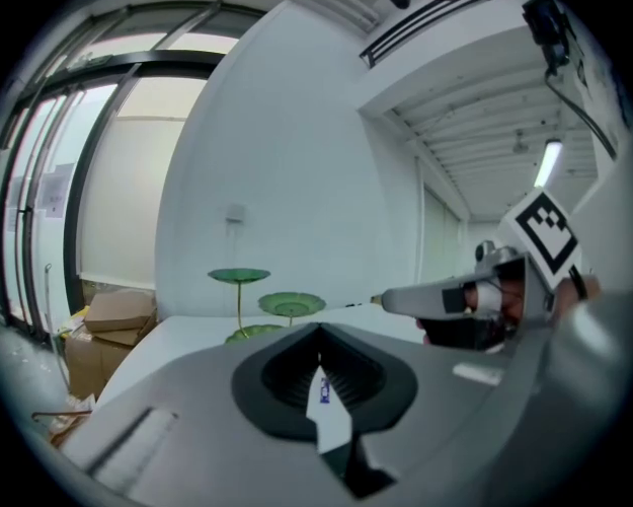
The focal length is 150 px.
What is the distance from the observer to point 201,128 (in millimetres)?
549

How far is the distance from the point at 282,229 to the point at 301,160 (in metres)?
0.47

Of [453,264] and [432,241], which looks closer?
[432,241]

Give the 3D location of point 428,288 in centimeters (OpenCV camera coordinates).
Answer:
(8.1, 2.6, 9.6)

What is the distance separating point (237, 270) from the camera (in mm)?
470

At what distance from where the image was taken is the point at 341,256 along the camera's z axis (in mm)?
1093

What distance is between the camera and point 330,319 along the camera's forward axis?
2.405 feet

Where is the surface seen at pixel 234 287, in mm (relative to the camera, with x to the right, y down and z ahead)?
(-425, 179, 730)

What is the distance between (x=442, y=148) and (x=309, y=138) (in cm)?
221.5

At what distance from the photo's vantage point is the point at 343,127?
1053mm

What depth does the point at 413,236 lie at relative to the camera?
170.5 centimetres

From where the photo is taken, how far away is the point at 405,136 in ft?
4.92

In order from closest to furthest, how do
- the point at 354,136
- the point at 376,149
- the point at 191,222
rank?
the point at 191,222 → the point at 354,136 → the point at 376,149

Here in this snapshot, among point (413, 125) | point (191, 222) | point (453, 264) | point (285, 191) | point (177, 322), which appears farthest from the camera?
point (453, 264)

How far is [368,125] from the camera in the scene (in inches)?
47.95

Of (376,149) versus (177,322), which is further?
(376,149)

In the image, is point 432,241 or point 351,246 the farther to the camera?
point 432,241

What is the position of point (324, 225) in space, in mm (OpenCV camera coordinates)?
(54, -185, 999)

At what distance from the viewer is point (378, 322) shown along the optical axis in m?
0.70

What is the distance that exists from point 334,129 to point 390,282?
1.49 metres

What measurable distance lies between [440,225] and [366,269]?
9.599ft

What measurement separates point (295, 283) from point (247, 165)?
72.8 cm

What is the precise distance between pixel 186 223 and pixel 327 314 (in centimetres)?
85.0
